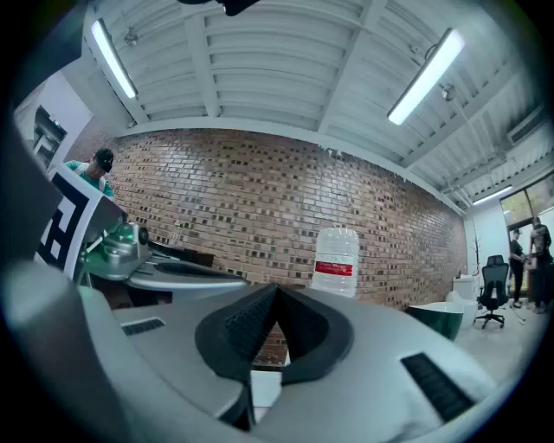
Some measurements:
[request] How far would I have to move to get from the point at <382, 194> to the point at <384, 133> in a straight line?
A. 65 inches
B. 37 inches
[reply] B.
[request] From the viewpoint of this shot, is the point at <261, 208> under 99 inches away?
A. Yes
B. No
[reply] A.
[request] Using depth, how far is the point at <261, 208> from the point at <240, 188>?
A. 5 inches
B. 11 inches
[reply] B.
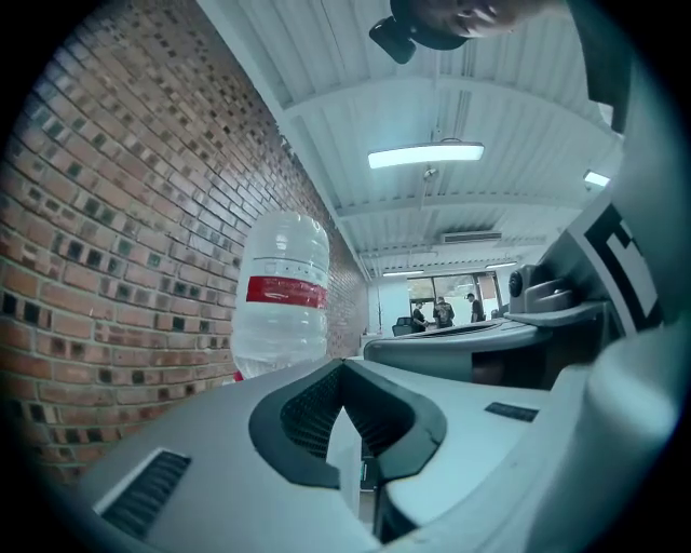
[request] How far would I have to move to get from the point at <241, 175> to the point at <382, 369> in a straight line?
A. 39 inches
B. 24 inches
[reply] A.
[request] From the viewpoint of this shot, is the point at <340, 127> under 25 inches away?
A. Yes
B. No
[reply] B.
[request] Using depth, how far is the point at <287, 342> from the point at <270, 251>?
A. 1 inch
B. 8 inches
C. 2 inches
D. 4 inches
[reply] B.
